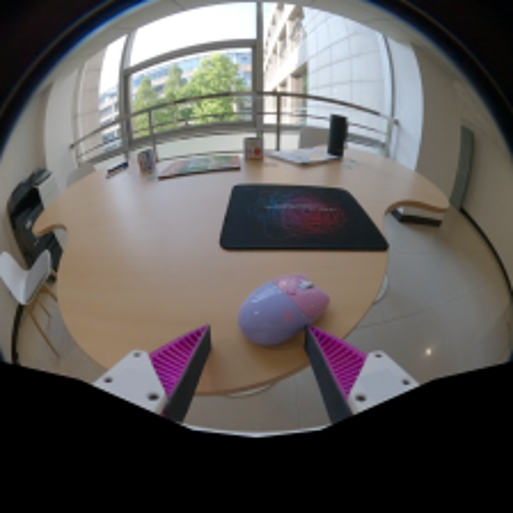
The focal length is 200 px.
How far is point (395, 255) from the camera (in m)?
1.451
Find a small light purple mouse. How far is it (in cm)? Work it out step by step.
Pixel: (282, 308)
Edges: (243, 333), (312, 287)
Size in pixels = √((312 − 243)² + (333 − 287)²) = 83 px
Actual size ≈ 7.9 cm
Depth = focal length × actual size / size in pixels = 200 × 7.9 / 83 = 19.0 cm
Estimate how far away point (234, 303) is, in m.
0.230
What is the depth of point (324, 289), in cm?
24.3
